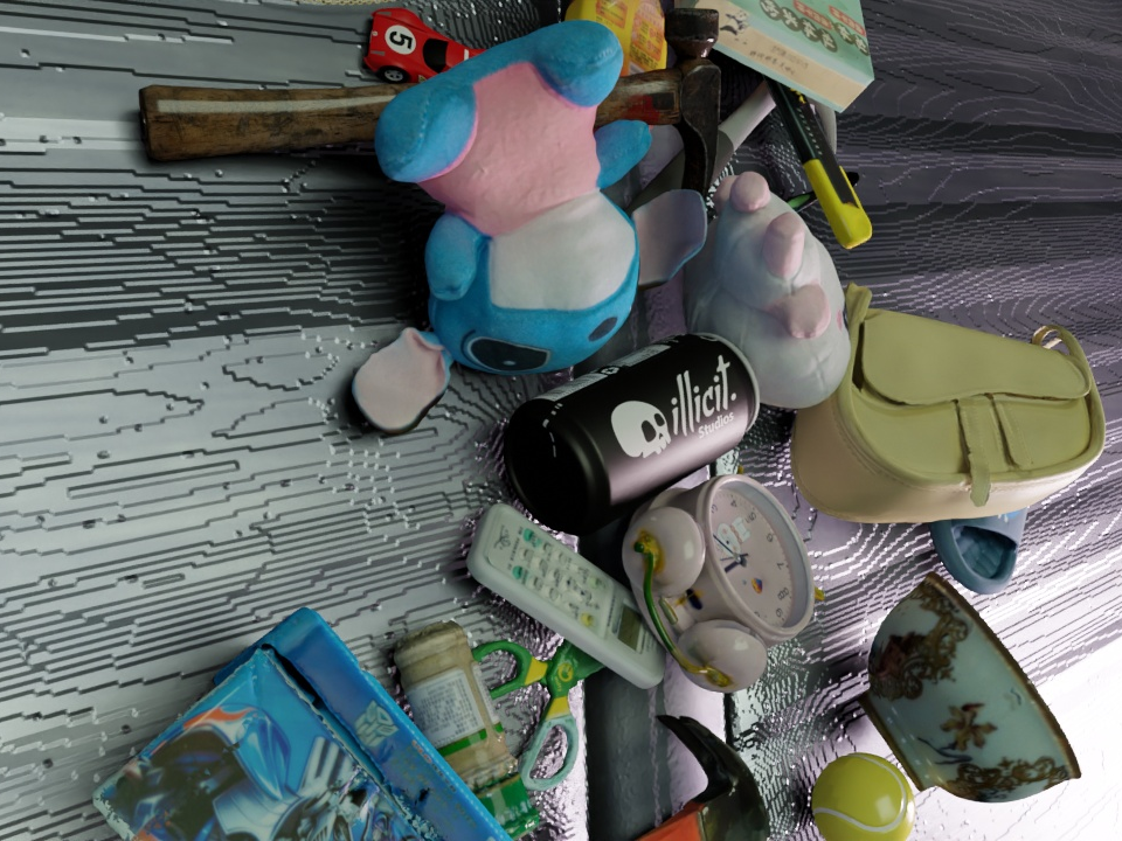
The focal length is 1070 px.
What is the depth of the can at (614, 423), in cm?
62.0
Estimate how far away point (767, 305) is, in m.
0.614
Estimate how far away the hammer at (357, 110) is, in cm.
58.6
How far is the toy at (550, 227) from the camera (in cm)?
55.6
